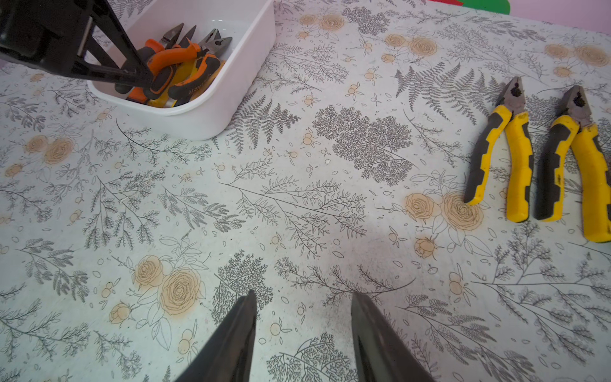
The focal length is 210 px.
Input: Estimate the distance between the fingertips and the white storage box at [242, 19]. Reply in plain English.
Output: Measured at the fingertips, my distance to the white storage box at [242, 19] is 39.4 centimetres.
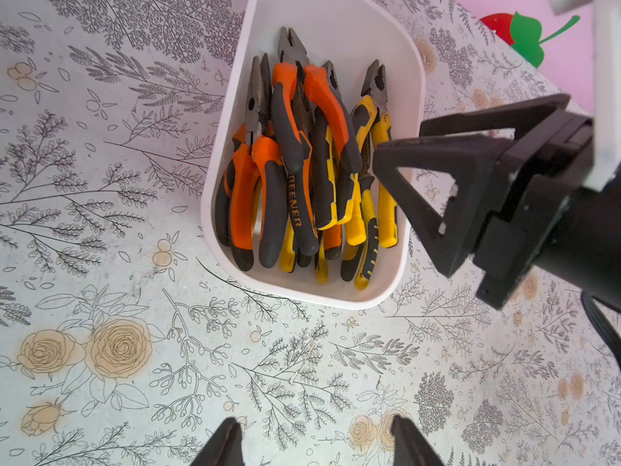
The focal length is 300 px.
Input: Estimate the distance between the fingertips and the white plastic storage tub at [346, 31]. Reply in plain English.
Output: Measured at the fingertips, my distance to the white plastic storage tub at [346, 31] is 29.0 centimetres.
